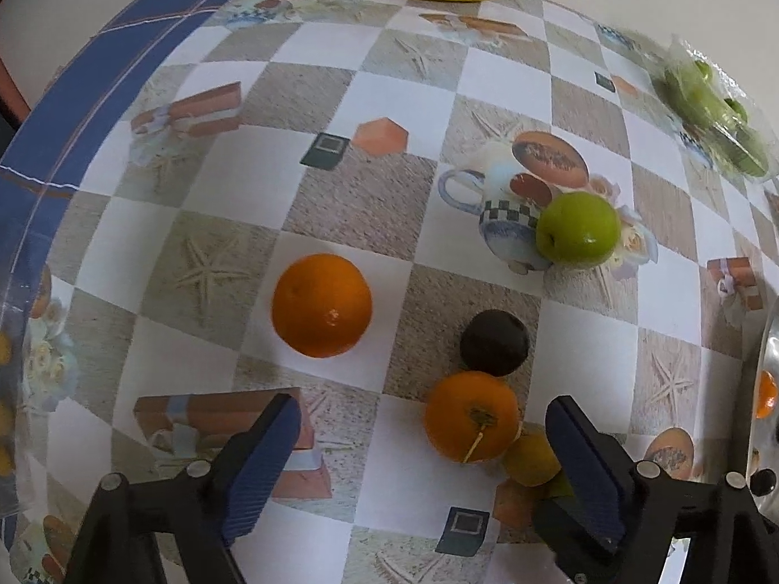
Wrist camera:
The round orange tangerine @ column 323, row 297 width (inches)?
1.5 inches

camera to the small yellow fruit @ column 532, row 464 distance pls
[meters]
0.123 meters

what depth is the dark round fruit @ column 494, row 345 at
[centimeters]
13.3 centimeters

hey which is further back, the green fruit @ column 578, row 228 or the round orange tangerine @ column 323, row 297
the green fruit

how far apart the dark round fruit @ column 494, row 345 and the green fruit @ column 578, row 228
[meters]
0.065 meters

